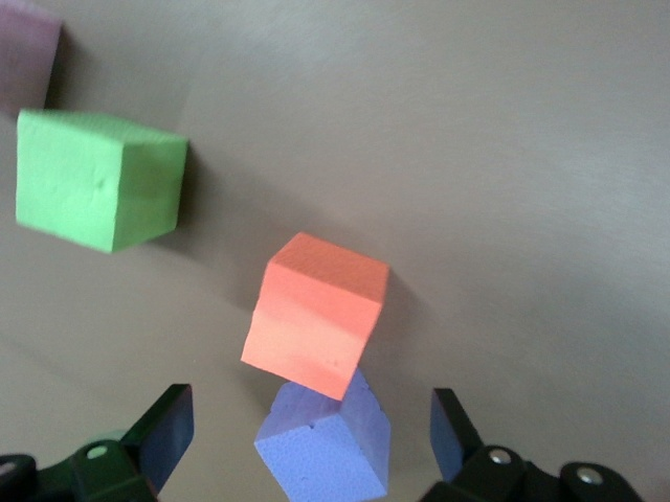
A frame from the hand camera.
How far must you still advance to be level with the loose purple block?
~5.9 cm
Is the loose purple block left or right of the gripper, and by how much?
right by 0.4 cm
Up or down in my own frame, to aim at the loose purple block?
down
